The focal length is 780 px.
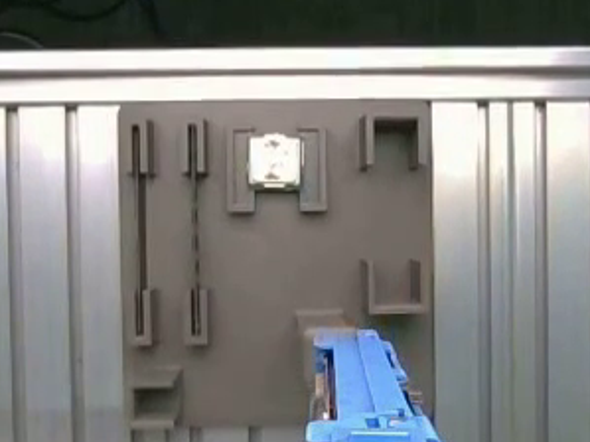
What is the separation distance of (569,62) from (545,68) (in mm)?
17

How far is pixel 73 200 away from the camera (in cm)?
53.2

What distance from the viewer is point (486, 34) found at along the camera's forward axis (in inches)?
53.80

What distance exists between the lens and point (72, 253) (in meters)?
0.532

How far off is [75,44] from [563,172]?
105.3 centimetres

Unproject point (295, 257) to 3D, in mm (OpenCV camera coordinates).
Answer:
(0, 24, 523)

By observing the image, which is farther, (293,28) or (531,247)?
(293,28)

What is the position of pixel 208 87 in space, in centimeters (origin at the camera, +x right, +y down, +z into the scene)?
(-5.8, -8.9, 52.8)

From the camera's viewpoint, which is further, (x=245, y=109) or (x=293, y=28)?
(x=293, y=28)

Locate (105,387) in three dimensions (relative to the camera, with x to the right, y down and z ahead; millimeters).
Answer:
(-128, 113, 531)

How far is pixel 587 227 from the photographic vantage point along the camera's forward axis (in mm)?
531

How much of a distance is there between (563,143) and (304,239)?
0.190 m

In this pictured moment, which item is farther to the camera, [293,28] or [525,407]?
[293,28]

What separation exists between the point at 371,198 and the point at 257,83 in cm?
10.9

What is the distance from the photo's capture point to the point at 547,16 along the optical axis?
1365 millimetres

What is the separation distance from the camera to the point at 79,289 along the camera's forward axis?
1.745 feet

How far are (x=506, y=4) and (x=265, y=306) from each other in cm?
102.6

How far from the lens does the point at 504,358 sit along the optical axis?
1.742ft

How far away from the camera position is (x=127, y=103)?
528 millimetres

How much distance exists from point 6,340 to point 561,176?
15.50 inches

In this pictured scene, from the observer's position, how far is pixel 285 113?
51.9 cm
